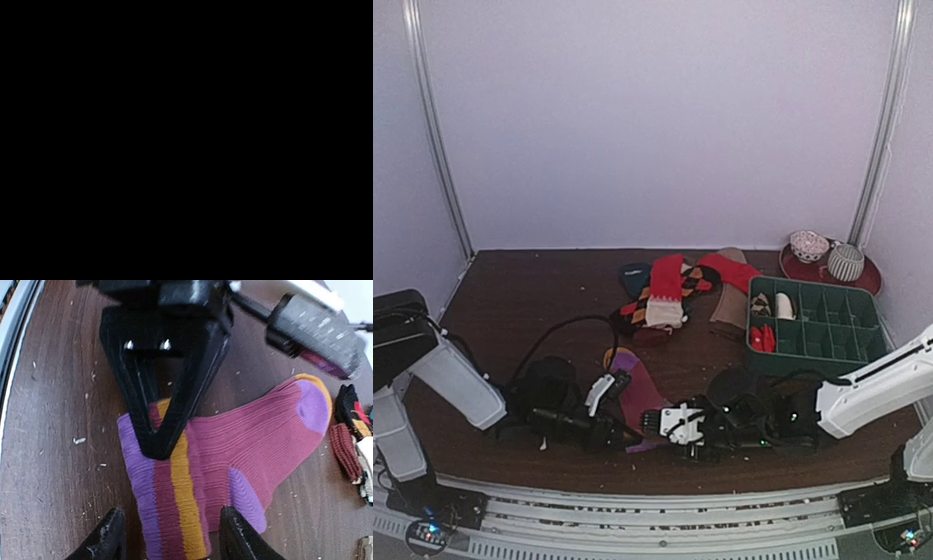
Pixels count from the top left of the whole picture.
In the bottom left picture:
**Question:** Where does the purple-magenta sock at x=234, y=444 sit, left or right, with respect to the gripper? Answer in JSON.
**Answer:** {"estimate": "right"}

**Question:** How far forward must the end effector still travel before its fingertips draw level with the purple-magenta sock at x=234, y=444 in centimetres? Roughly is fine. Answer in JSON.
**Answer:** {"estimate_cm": 8}

